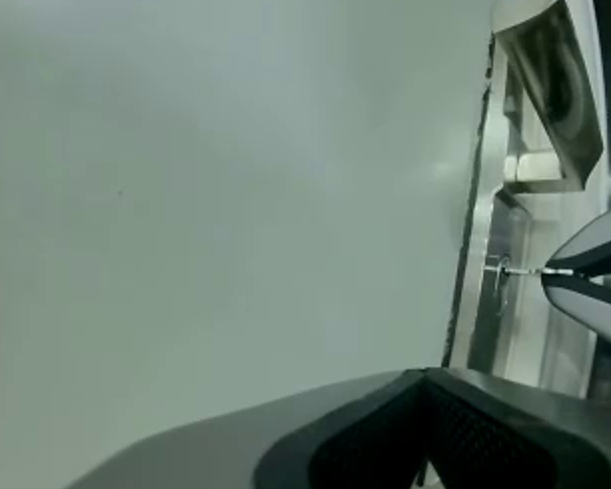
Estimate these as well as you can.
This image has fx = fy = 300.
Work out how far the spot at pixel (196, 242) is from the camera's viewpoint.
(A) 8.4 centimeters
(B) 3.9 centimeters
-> (A) 8.4 centimeters
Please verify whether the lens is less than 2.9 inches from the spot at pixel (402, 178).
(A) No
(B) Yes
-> (A) No
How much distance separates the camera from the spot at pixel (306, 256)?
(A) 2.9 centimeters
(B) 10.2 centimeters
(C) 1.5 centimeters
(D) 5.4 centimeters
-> (B) 10.2 centimeters
